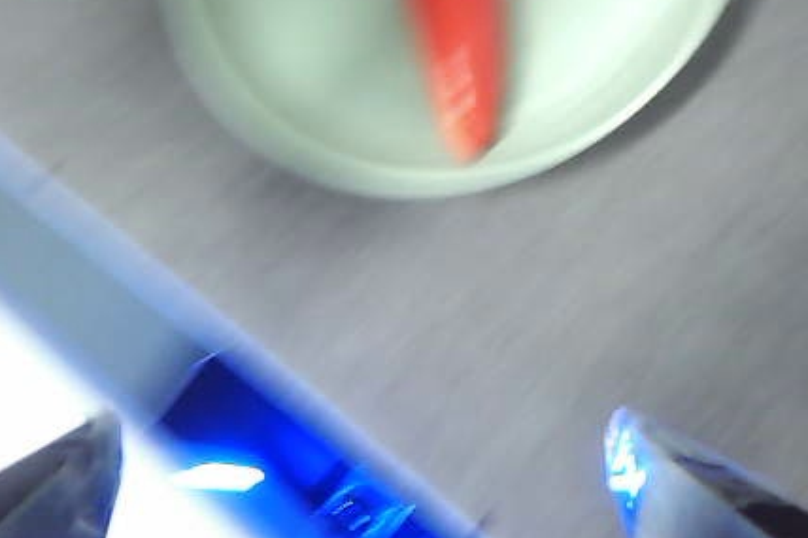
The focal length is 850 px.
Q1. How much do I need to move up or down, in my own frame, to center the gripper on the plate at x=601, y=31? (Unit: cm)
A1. I'd say 4.3 centimetres up.

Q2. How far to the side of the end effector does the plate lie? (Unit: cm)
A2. Best guess: 8.2 centimetres to the right.

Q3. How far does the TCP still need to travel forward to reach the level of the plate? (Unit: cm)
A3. Looks like 19.4 centimetres.

